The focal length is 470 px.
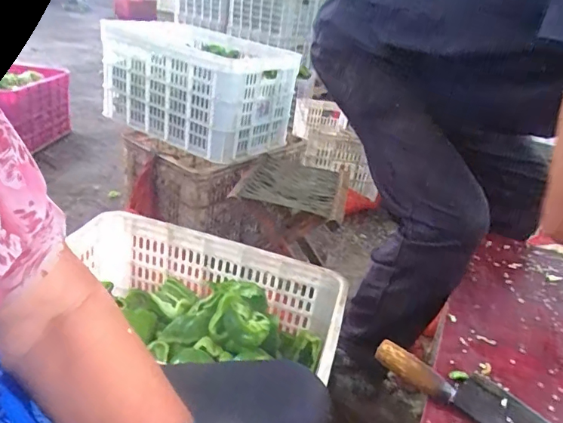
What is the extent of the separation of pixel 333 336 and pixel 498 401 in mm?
273

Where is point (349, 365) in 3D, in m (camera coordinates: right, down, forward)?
(0.129, 0.295, 0.907)

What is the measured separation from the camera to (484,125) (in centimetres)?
76.1

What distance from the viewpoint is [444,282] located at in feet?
2.302

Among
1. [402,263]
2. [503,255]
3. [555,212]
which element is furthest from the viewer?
[503,255]

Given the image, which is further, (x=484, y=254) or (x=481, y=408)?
(x=484, y=254)

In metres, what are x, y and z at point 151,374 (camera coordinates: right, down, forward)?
(-0.091, 0.113, 0.330)

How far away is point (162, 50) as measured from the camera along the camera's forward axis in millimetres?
1119

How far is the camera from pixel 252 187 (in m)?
1.051

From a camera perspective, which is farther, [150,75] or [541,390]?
[150,75]

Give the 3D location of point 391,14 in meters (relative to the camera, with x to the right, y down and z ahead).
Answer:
(0.118, -0.212, 0.511)

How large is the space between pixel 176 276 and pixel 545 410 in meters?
0.656

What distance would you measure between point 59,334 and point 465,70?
0.535 meters

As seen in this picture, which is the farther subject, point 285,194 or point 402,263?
point 285,194

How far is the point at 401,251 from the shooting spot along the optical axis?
743mm

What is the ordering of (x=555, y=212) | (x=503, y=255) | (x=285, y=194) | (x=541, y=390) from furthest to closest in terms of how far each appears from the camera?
(x=285, y=194), (x=503, y=255), (x=541, y=390), (x=555, y=212)

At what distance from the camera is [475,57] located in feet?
1.748

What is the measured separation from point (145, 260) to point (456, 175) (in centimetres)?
59.9

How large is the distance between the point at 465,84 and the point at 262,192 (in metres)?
0.507

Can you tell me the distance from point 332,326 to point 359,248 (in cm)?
58.3

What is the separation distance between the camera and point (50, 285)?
0.308 m

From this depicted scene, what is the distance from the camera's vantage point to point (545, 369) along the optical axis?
0.612 metres

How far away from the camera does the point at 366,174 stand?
4.706 feet
